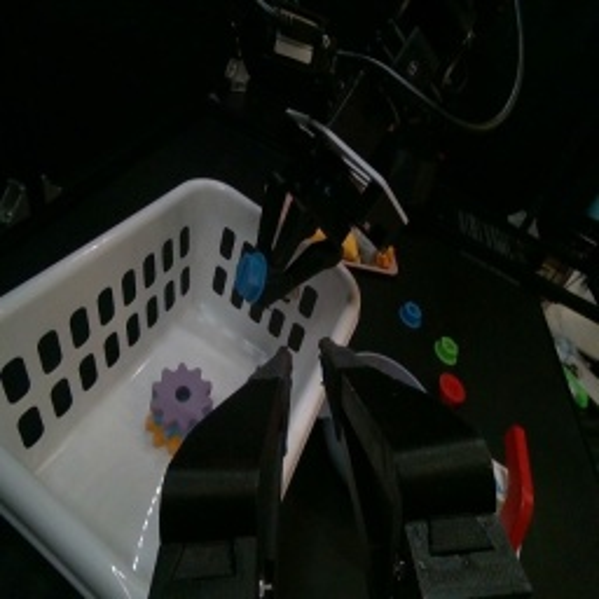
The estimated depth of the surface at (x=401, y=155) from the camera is 242 millimeters.
